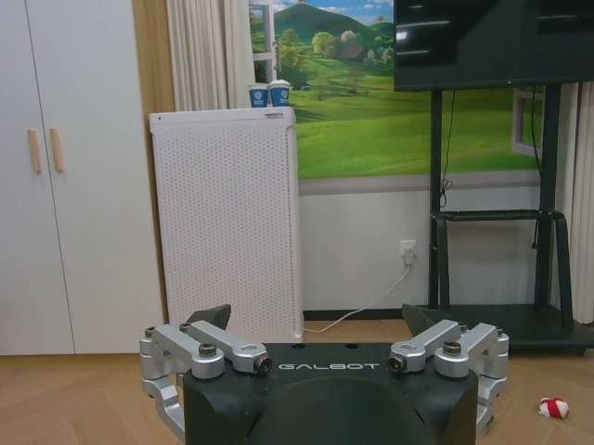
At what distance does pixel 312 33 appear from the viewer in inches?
70.49

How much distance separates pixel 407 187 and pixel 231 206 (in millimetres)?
944

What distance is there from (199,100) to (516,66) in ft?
4.63

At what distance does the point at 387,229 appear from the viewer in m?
1.92

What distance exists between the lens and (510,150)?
1.82m

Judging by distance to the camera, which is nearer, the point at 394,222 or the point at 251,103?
the point at 251,103

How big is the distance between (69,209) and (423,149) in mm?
1639

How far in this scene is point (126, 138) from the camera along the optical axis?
1.41 m

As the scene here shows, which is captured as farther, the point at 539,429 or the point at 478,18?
the point at 478,18

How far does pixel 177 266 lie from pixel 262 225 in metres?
0.39

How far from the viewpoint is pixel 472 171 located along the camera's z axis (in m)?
1.85

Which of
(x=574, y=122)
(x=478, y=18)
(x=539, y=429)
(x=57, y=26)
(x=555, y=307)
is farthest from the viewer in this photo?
(x=555, y=307)

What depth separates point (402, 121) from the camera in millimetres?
1832

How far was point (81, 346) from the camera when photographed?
156.3cm

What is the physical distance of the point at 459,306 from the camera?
6.171 ft

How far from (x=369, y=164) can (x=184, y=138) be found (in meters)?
0.93

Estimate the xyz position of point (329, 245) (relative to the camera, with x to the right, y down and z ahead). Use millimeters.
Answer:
(166, 95, 1954)

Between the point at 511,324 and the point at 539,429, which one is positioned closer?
the point at 539,429

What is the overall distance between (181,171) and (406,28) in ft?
3.68

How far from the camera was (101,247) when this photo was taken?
148.9 cm

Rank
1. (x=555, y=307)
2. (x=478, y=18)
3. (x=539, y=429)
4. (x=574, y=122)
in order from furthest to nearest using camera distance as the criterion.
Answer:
(x=555, y=307) → (x=574, y=122) → (x=478, y=18) → (x=539, y=429)

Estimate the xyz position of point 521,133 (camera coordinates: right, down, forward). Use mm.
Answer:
(1115, -472, 1808)

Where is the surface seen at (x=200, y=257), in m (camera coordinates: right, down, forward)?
(-0.398, 0.122, 1.488)
